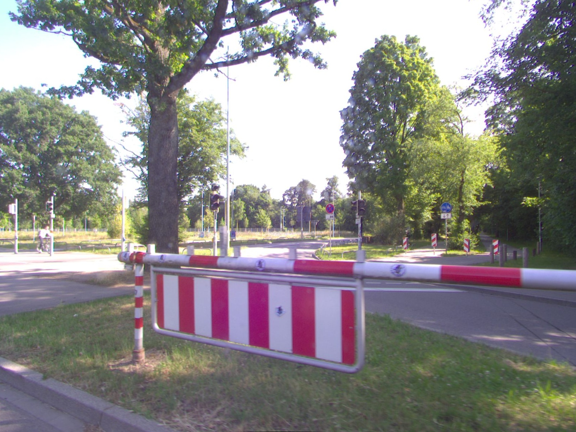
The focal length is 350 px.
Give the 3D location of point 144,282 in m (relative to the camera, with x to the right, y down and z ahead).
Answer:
(-3.80, 1.68, 9.21)

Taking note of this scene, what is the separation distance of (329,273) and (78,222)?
146 ft

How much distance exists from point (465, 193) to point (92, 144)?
148 ft

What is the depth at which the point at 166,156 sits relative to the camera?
10226mm

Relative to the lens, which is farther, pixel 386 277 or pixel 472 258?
pixel 472 258

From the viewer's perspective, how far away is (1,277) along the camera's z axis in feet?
33.6

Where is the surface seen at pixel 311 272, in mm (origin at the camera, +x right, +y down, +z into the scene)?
(922, 2151, 13899)

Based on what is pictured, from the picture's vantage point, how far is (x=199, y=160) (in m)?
29.5

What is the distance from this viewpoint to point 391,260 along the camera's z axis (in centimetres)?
1963

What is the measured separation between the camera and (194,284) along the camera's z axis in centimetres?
879

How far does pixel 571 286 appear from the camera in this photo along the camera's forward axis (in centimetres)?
1016

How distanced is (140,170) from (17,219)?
2739cm

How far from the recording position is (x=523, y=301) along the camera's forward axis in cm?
884

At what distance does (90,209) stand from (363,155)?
41.8 metres

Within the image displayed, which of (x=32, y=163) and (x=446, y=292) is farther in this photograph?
(x=32, y=163)

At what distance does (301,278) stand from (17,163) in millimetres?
55995

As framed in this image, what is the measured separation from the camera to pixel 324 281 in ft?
36.8

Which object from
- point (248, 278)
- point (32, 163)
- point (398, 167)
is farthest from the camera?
point (32, 163)

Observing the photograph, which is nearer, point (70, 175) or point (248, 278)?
point (248, 278)

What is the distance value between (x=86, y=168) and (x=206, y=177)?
81.0ft

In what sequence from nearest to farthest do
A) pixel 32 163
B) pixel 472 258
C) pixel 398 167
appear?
pixel 472 258, pixel 398 167, pixel 32 163

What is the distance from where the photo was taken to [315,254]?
24.3m

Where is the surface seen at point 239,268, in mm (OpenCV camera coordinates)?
(-1963, 2060, 14375)
